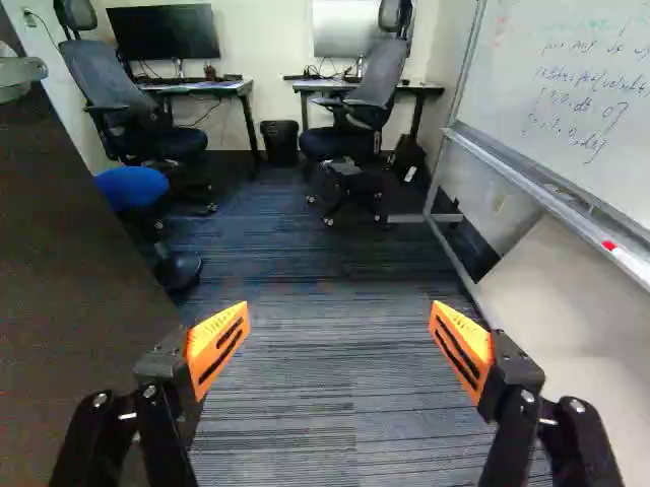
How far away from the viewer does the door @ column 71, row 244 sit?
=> 0.39m
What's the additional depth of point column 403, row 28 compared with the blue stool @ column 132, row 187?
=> 0.39m
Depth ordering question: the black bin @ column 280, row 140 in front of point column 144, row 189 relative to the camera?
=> no
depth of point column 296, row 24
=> 2.04m
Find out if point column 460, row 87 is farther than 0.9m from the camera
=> yes
